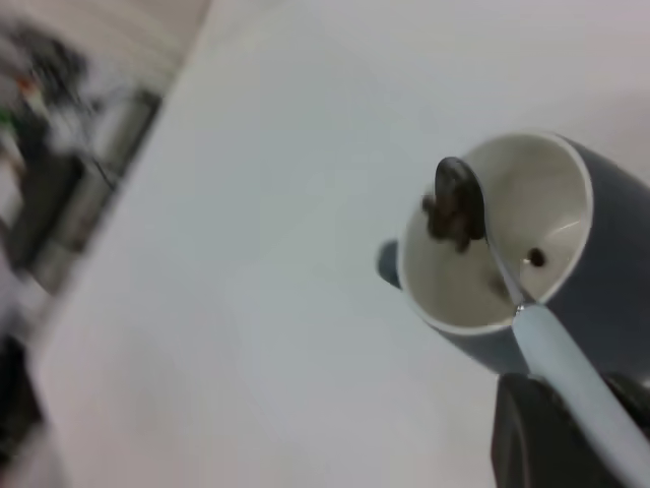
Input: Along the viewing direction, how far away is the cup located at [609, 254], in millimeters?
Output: 193 mm
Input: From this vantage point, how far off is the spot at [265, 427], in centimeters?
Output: 40.0 cm
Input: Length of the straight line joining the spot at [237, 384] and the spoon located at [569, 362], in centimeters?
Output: 35.1 cm
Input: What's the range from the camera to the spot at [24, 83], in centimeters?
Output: 213.5 cm
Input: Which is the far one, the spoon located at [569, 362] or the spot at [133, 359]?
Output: the spot at [133, 359]
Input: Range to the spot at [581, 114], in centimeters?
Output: 30.8 cm
